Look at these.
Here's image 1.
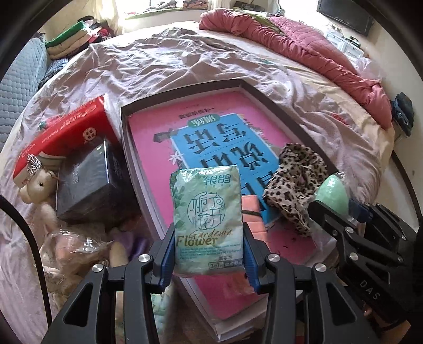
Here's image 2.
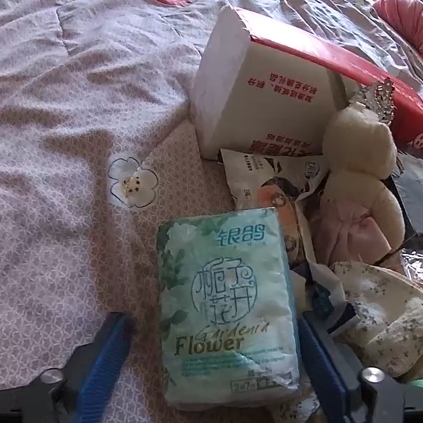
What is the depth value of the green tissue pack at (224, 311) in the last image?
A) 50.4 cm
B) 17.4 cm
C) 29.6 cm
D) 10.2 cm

D) 10.2 cm

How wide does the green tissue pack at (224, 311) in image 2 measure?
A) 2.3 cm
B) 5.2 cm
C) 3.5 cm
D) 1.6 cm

B) 5.2 cm

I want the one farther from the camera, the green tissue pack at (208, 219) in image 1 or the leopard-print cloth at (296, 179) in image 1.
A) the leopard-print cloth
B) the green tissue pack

A) the leopard-print cloth

